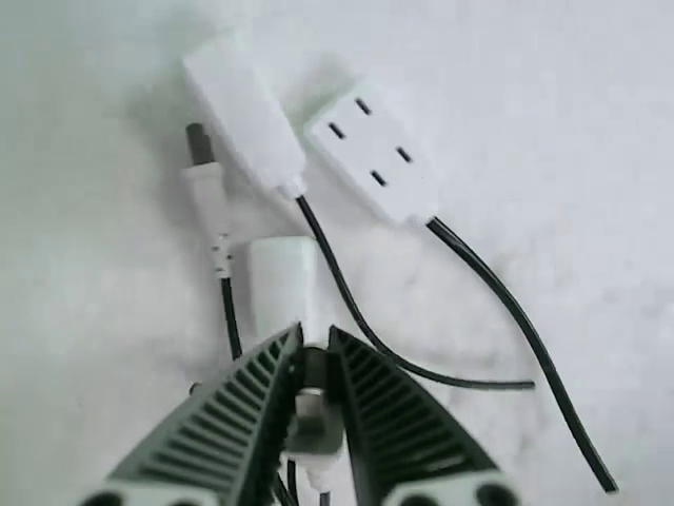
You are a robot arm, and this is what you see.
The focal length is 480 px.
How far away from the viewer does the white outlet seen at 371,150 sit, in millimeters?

around 151 mm

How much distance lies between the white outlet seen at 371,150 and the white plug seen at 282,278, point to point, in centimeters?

around 4.9 cm

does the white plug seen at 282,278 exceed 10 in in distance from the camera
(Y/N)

N

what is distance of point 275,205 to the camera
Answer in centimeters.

around 16.6 cm

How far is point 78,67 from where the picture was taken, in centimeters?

around 15.6 cm

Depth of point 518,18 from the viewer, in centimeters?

around 16.4 cm

